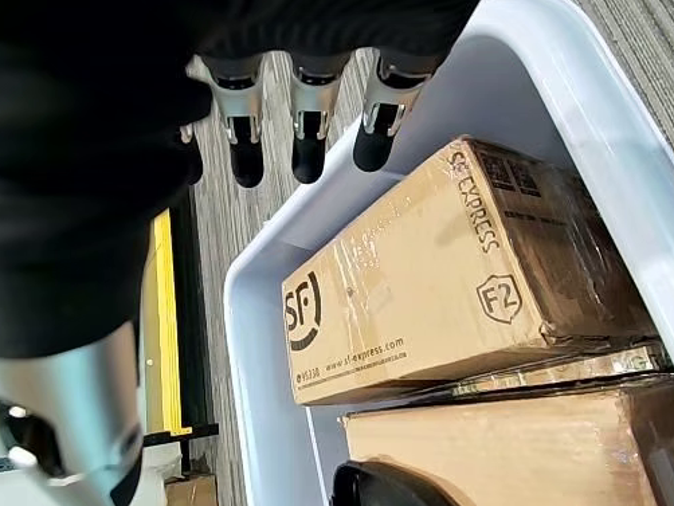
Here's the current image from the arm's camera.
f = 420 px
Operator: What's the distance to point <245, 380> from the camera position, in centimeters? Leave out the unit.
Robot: 43.5
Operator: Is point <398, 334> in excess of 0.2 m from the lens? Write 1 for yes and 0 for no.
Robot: 1
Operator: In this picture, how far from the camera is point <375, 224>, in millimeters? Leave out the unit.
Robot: 313
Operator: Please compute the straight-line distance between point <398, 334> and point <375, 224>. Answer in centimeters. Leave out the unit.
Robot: 7.9
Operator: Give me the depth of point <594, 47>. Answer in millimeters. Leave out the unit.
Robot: 168
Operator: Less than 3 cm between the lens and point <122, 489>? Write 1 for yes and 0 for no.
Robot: 0
